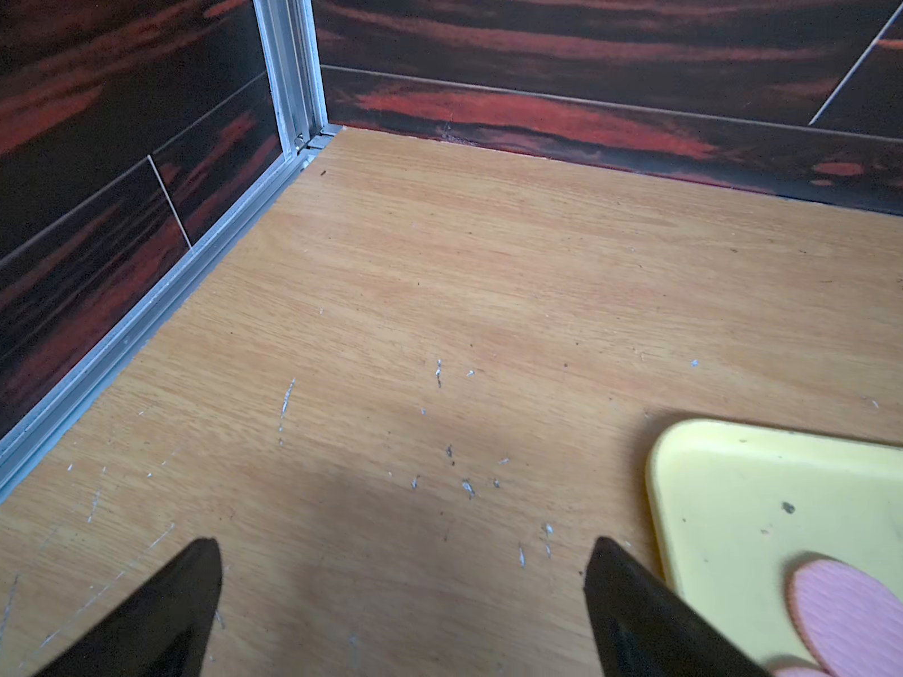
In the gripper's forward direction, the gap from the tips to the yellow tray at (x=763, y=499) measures 2.4 in.
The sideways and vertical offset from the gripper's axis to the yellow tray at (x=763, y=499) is 6.5 in to the right and 1.9 in down.
